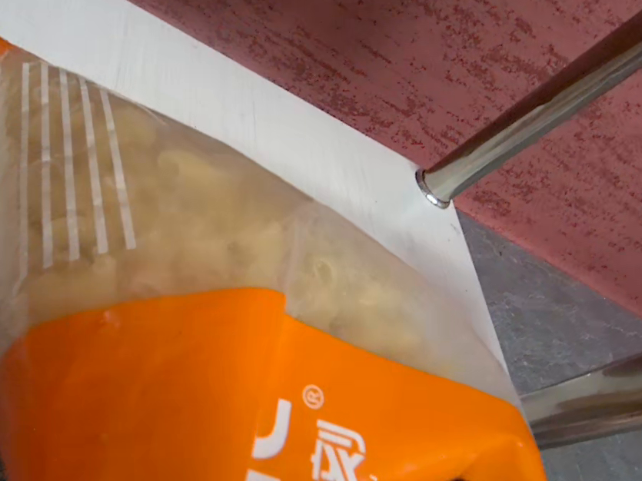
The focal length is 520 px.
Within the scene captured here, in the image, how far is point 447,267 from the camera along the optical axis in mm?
364

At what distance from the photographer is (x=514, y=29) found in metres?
0.480

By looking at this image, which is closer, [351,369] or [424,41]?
[351,369]

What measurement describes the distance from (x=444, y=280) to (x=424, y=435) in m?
0.226

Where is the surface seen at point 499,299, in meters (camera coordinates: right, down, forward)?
(0.148, 0.050, 0.544)

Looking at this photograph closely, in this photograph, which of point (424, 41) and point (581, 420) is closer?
point (581, 420)

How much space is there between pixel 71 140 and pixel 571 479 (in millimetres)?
459

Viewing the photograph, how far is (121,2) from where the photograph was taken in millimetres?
273

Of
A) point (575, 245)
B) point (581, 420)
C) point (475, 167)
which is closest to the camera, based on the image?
point (581, 420)

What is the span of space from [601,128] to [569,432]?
1.147 ft

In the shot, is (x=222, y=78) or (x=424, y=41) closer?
(x=222, y=78)

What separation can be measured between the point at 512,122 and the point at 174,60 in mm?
208

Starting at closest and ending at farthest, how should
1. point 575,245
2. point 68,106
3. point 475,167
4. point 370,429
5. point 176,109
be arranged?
point 370,429 < point 68,106 < point 176,109 < point 475,167 < point 575,245

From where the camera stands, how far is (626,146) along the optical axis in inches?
23.14

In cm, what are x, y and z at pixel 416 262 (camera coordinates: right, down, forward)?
(5.0, 1.2, 34.2)

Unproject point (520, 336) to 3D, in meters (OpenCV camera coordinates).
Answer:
(0.163, 0.080, 0.537)

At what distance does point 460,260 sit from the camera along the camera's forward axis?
38.1 centimetres

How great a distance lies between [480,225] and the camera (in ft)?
1.978

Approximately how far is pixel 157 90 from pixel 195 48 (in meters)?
0.056

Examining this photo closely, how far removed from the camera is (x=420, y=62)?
0.492m

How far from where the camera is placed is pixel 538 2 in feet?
1.531

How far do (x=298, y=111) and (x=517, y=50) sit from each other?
23.4cm

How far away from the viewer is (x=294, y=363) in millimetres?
128
